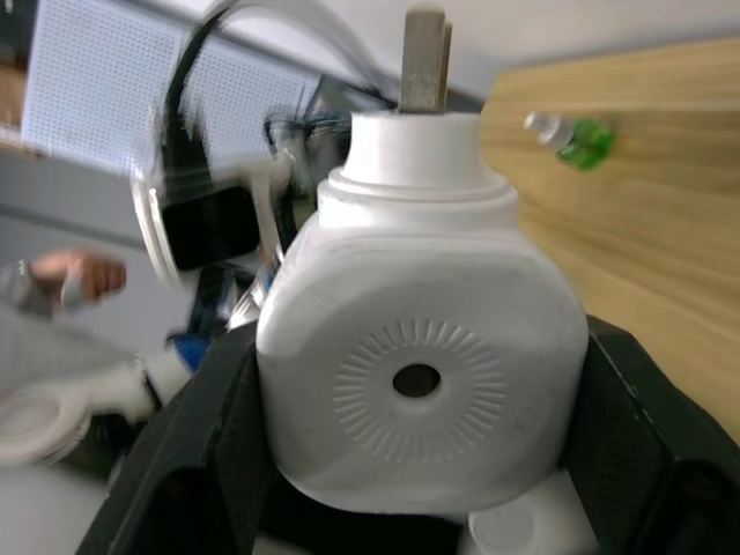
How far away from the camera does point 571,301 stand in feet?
0.24

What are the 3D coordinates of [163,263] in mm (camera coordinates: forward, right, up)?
(199, -93, 7)

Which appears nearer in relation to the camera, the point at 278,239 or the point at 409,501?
the point at 409,501

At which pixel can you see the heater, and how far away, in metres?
(415, 346), 0.074 metres

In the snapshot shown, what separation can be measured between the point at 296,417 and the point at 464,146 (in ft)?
0.18

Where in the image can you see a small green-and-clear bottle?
[570, 135]

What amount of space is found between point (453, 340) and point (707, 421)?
0.04 metres

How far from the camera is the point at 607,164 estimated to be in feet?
1.34

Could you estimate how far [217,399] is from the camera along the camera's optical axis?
0.07 metres

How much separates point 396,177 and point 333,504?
63 millimetres

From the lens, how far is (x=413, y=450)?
0.267ft

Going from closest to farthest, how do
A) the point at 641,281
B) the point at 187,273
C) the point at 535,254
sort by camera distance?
the point at 535,254, the point at 187,273, the point at 641,281

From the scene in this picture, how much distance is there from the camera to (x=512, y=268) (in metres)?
0.07

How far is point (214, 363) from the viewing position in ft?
0.25

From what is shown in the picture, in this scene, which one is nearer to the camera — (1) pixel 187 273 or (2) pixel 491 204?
(2) pixel 491 204

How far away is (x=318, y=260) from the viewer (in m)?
0.07

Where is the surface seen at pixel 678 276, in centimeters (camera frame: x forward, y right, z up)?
(32.3, 22.5, 0.1)

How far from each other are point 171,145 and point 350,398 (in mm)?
166

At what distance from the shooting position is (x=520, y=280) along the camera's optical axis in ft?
0.23
